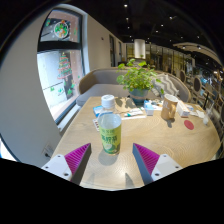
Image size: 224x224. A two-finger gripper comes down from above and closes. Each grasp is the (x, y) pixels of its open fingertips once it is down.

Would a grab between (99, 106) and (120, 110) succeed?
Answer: Yes

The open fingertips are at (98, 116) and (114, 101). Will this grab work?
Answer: Yes

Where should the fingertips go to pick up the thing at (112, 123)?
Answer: [[96, 108], [119, 113]]

